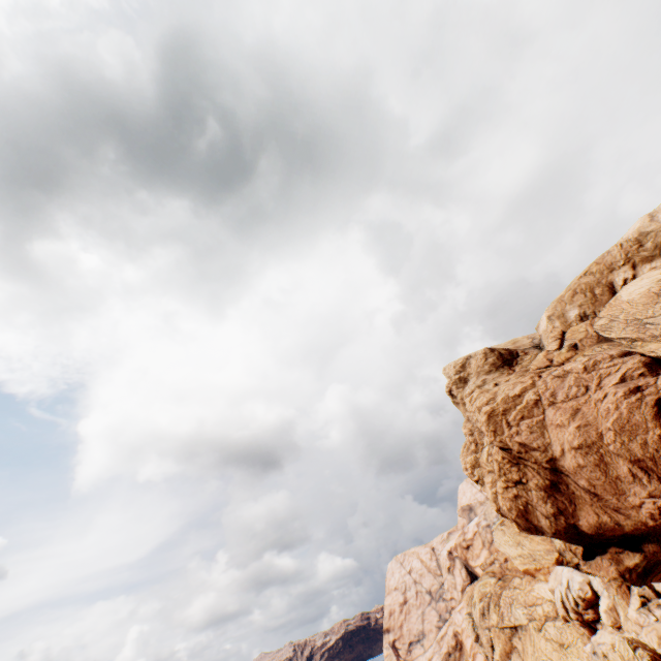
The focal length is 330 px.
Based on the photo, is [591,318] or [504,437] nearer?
[504,437]

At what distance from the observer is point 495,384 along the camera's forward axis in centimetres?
3634

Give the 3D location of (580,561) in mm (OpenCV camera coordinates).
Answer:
(20532, 18923, 27094)

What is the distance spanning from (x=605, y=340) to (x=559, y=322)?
768 centimetres

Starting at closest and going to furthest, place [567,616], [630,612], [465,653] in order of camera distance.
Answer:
[630,612] → [567,616] → [465,653]

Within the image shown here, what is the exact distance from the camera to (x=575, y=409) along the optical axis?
959 inches

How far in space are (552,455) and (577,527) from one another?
18.3 ft

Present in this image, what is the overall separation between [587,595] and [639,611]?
12167 millimetres

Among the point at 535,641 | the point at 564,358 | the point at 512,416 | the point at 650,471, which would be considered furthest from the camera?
the point at 535,641

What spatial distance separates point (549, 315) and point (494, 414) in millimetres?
15119

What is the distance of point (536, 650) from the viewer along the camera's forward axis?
5909 cm

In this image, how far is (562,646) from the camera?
188 ft

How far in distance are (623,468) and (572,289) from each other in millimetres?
19384

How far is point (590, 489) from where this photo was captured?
914 inches

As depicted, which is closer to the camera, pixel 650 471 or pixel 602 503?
pixel 650 471

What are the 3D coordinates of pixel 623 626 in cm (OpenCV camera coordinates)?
(4042, 4085, 4562)

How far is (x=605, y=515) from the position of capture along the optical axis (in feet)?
75.6

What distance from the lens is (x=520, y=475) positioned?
90.2ft

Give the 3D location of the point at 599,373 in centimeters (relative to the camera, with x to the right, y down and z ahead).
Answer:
(1952, 311, 2398)

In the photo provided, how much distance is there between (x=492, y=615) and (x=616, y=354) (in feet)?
247

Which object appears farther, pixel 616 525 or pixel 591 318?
pixel 591 318

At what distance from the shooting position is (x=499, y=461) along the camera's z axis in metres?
28.9

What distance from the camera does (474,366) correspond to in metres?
42.0
